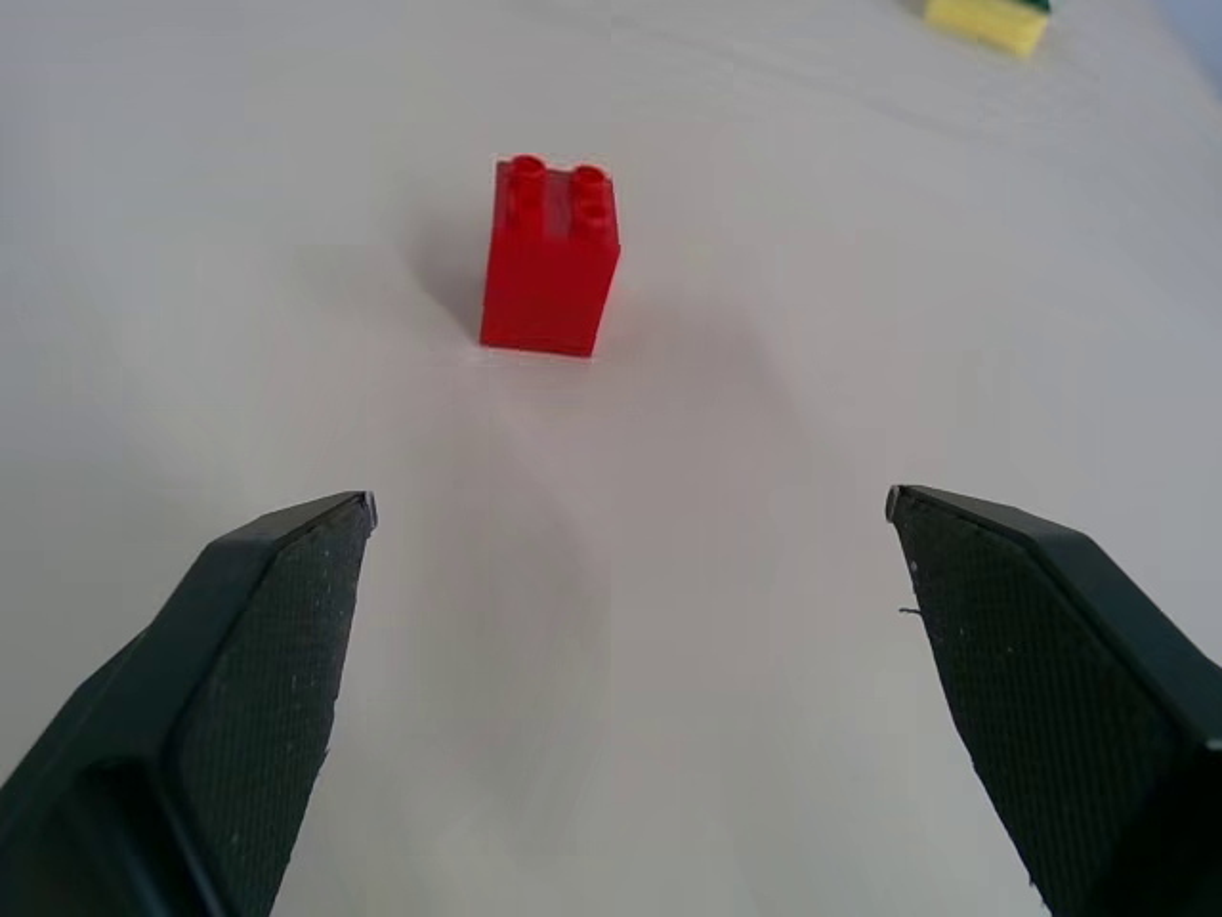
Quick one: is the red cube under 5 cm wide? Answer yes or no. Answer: yes
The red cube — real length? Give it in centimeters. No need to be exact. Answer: ~5 cm
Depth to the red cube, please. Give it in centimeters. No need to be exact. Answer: ~18 cm
